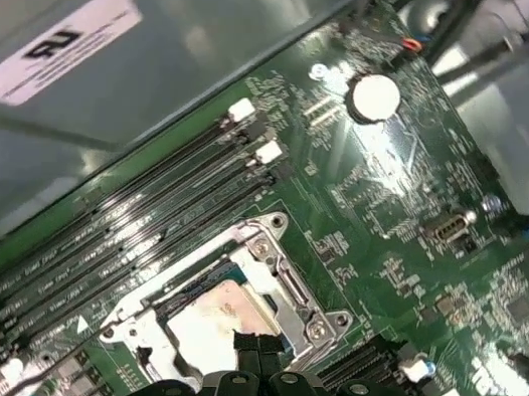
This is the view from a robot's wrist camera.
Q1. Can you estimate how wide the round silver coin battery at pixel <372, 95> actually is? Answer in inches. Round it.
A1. Best guess: 1 inch.

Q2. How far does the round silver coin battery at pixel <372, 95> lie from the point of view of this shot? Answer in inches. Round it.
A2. The round silver coin battery at pixel <372, 95> sits about 7 inches away.

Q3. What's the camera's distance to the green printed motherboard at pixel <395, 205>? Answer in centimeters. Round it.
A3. Roughly 19 centimeters from the viewpoint.

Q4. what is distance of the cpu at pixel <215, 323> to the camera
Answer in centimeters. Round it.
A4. I'd say 18 centimeters.

